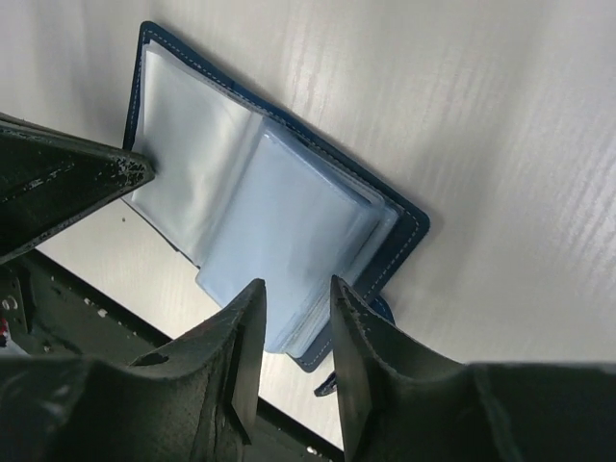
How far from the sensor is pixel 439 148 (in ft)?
0.435

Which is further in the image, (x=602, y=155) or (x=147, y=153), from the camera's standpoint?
(x=147, y=153)

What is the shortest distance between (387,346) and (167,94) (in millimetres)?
163

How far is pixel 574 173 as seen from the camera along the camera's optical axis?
115mm

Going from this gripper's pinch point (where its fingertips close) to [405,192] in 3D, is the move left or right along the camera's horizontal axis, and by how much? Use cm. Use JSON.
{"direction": "right", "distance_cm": 4.1}

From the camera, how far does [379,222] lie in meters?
0.146

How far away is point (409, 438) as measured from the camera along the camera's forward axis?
5.4cm

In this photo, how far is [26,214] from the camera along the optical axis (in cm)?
17.3

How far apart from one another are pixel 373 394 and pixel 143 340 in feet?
0.808

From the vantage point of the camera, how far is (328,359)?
0.620ft

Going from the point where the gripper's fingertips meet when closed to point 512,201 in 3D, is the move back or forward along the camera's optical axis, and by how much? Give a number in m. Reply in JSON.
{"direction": "back", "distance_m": 0.023}

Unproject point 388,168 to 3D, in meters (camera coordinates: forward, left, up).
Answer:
(0.144, -0.031, 0.025)

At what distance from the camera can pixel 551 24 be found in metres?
0.108

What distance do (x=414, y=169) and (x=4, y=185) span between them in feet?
0.577

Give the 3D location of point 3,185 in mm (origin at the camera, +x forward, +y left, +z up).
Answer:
(165, 135, 22)

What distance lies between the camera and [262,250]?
0.171 meters

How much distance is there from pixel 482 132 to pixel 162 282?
20.0 cm

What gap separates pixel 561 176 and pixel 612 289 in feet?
0.131

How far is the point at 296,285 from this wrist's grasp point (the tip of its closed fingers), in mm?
16

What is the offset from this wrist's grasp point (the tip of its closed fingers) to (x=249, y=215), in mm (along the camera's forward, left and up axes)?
(20, 22, 29)

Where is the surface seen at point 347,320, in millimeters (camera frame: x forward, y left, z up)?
(100, -11, -23)

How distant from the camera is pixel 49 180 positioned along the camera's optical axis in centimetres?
17.4

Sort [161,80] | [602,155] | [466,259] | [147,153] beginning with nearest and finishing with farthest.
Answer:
1. [602,155]
2. [466,259]
3. [161,80]
4. [147,153]

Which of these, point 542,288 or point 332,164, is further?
point 332,164

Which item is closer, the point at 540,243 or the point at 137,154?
the point at 540,243

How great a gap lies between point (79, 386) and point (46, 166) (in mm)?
178

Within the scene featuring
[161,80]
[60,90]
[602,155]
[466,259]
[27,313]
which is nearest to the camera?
[602,155]
